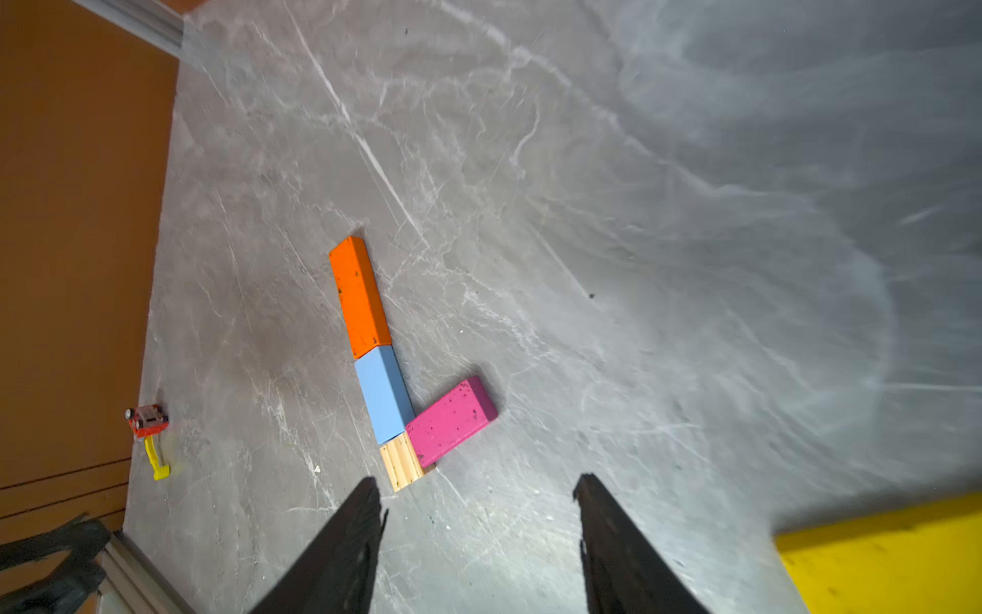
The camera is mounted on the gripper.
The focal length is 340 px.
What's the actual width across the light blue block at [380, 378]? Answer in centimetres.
3.2 centimetres.

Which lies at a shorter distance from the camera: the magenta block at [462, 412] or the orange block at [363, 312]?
The magenta block.

